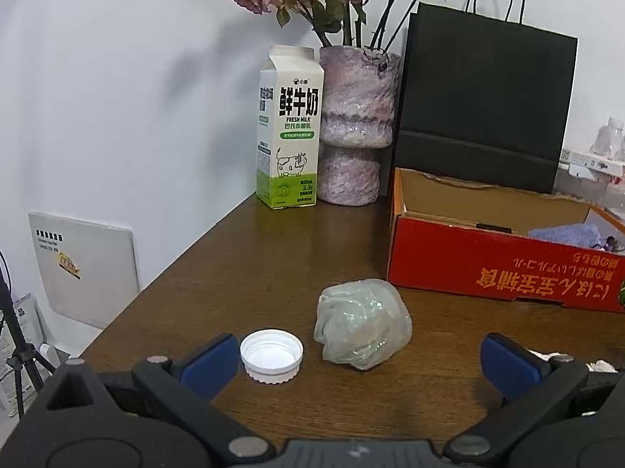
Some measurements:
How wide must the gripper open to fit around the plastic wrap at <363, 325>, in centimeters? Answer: Roughly 6.2 cm.
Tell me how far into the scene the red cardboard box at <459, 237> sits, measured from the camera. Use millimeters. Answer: Roughly 331 mm.
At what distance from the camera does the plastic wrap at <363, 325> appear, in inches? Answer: Roughly 8.8 in.
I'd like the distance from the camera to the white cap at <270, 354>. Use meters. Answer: Roughly 0.229 m.
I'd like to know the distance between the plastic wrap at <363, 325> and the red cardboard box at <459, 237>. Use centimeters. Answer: Roughly 14.7 cm.
